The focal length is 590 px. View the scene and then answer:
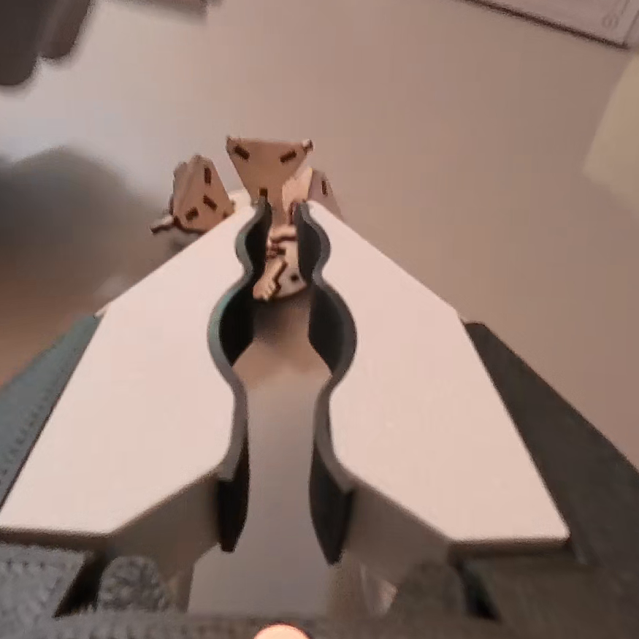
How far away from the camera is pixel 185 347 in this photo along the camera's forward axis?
0.291 feet

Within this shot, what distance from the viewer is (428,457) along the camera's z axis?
2.98 inches

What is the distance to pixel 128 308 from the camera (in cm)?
9.6

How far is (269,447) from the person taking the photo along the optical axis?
180 millimetres

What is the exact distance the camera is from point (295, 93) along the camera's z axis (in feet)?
0.862

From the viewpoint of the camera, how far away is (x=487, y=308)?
8.15 inches

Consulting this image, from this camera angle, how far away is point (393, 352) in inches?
3.55

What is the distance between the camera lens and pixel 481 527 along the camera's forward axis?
0.069 m
